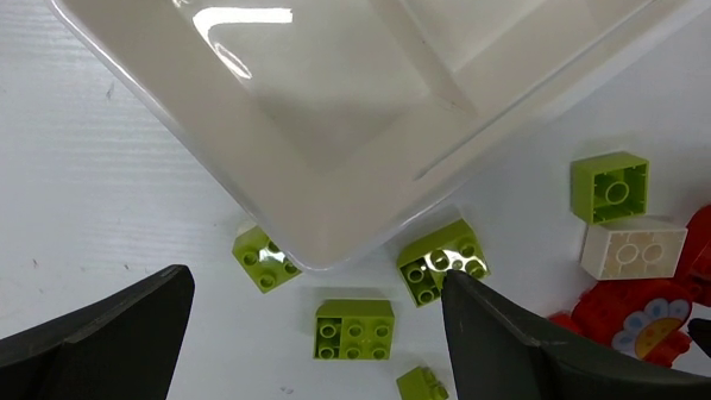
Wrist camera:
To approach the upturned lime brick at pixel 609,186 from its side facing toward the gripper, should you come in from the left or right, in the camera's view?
left

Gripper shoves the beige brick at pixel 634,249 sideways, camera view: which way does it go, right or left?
right

